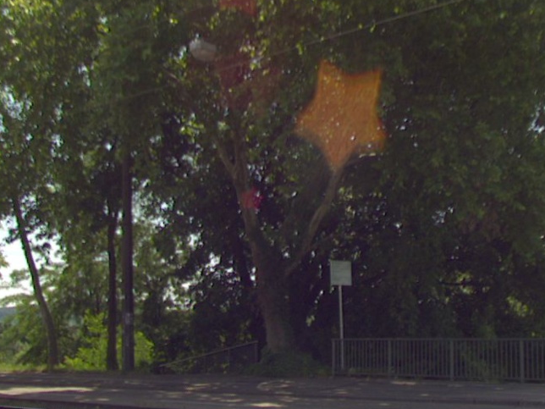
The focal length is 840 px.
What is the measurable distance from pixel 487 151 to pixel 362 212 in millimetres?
8301

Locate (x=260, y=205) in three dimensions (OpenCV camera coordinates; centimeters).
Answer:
(-48, 5, 3287)

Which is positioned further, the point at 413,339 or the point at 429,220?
the point at 429,220

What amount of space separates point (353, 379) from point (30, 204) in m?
14.7

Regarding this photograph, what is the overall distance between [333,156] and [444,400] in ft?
35.1

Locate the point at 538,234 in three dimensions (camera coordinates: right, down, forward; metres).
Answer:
(6.96, 0.81, 22.40)

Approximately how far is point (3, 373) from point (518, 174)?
14795 mm

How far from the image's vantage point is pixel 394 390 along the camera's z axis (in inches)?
842

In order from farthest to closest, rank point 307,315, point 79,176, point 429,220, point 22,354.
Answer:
point 307,315, point 429,220, point 79,176, point 22,354

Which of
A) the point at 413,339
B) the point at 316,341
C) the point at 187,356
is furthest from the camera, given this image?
the point at 187,356

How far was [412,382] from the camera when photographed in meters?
23.9

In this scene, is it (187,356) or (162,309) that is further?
(162,309)

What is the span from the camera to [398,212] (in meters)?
28.6

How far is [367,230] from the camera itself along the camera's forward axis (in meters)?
31.7

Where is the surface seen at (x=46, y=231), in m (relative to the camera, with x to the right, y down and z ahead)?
(-9.79, 1.14, 36.47)

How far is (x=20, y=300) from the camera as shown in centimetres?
1793

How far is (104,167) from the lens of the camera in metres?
38.7

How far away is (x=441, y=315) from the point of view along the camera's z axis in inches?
1093

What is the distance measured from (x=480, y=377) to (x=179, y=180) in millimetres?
18439

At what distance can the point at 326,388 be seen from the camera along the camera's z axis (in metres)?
22.8

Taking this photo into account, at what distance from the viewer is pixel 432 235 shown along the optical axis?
29.2 meters

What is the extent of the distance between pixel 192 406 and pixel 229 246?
46.5ft

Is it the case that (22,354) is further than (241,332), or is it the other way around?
(241,332)
